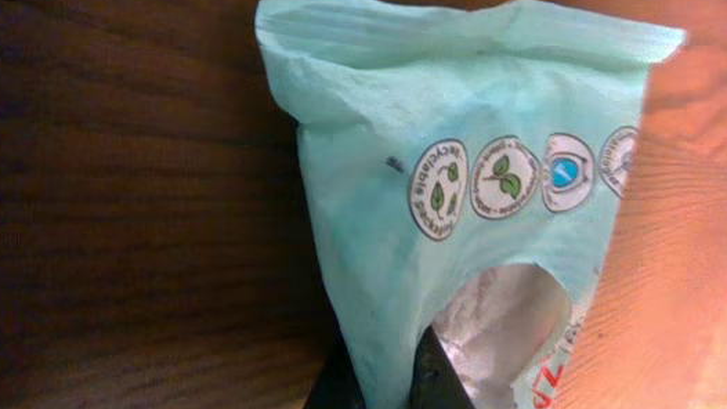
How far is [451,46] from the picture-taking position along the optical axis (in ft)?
0.25

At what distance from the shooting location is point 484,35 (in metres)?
0.08

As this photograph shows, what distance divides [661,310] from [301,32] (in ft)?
0.95

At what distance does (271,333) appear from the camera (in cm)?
8.7

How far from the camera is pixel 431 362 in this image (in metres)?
0.07

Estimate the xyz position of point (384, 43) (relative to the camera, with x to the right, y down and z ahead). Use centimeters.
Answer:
(0.3, -2.6, 7.2)

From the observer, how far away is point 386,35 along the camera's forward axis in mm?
71

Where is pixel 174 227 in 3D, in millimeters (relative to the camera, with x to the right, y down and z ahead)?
(-29, 3, 69)

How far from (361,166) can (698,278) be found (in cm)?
32.7

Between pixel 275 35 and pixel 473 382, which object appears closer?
pixel 275 35

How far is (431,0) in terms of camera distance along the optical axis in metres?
0.09

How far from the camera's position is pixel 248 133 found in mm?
71

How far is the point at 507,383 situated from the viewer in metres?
0.10

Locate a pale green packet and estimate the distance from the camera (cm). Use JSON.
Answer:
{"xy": [474, 165], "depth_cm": 7.7}

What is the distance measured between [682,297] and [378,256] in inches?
11.94

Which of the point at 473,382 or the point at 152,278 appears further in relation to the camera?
the point at 473,382
